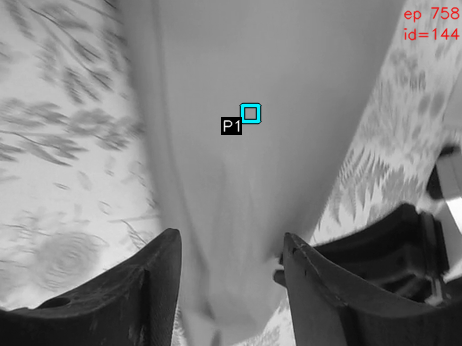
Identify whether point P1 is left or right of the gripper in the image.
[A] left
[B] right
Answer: B
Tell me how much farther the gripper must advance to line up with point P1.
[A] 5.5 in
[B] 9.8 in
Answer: A
